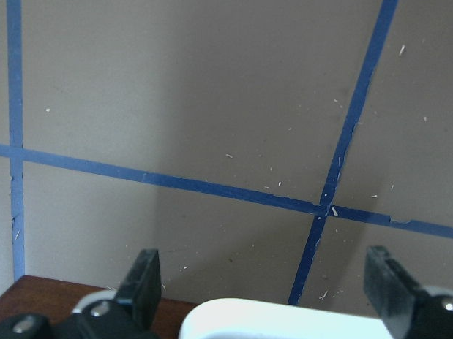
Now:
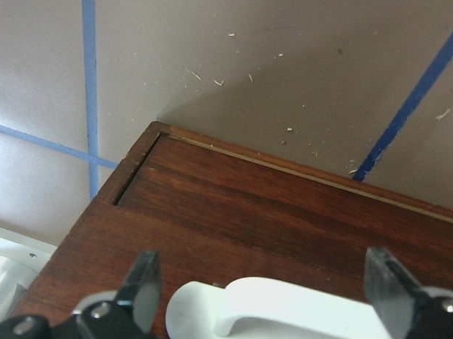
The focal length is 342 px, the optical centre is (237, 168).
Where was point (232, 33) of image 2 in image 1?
hidden
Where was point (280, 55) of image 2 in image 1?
[184, 268]
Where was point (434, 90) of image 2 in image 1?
[310, 279]
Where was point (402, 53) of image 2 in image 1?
[277, 257]
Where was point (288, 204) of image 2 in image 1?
out of view
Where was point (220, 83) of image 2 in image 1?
hidden
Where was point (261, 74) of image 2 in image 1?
[172, 283]
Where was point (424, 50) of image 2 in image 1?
[292, 252]
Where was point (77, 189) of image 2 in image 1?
out of view
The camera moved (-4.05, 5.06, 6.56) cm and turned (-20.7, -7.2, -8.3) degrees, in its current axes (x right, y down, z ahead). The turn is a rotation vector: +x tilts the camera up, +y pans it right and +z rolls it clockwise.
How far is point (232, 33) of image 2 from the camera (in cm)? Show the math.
Same point in image 1: hidden, so can't triangulate
Depth ≈ 23.4 cm
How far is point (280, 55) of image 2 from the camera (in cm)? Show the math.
Same point in image 1: (184, 268)
Lens distortion: small
Corrected for the turn = (184, 268) rotated by (20.7, 7.2, 8.3) degrees = (224, 136)
Shift in y = 136 - 55 = 81 px
Pixels from centre = 136 - 168 = -32 px
Depth = (focal length * move down - pixels from centre * move ahead) / shift = (342 * 5.06 - (-32) * 6.56) / 81 = (1730.52 - (-209.92)) / 81 = 1940.44 / 81 = 24.0 cm
